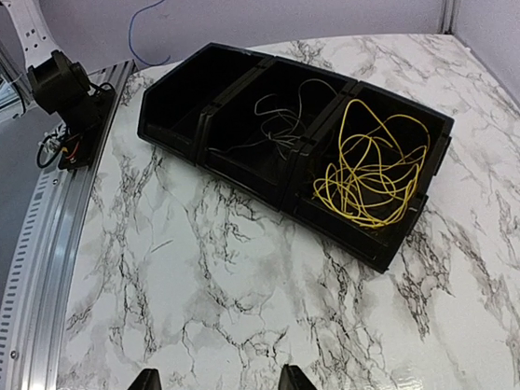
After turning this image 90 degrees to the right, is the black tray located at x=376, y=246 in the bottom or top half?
bottom

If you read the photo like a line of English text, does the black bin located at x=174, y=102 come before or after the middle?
before

